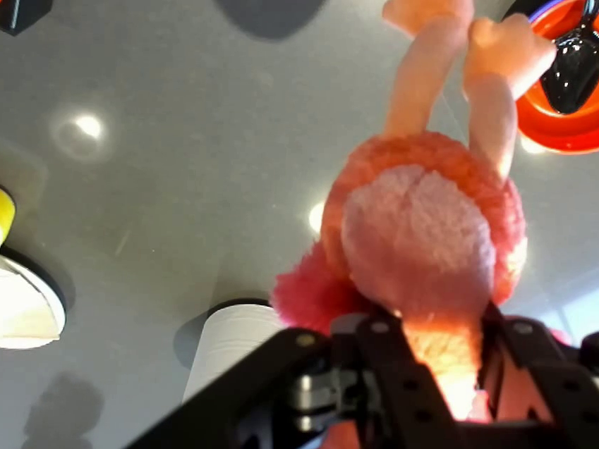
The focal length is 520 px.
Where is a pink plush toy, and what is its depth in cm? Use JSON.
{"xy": [416, 254], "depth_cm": 14.5}
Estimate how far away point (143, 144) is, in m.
0.570
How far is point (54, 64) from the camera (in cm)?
51.2
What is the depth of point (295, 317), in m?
0.162
